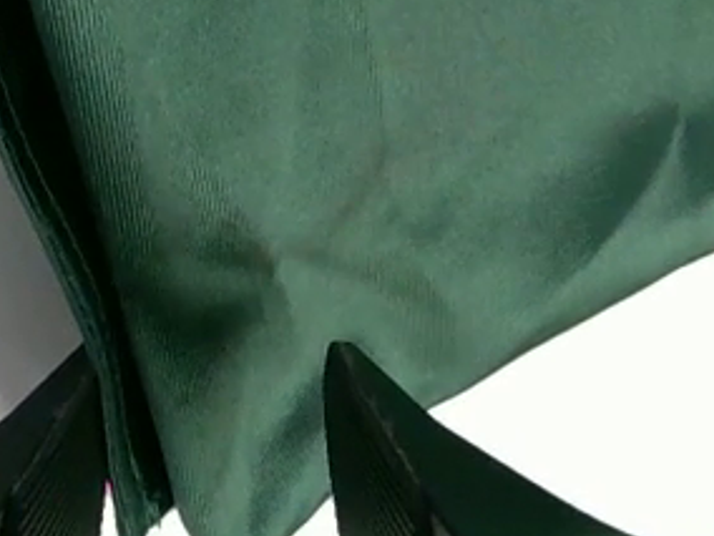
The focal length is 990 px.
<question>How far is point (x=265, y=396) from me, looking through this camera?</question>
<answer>0.158 m</answer>
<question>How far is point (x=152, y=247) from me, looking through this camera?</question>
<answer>0.135 m</answer>
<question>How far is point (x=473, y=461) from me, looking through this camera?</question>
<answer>0.101 m</answer>
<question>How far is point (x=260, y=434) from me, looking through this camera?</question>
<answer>0.161 m</answer>
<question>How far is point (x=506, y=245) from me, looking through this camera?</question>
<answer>0.188 m</answer>
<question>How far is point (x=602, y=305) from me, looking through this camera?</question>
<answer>0.217 m</answer>
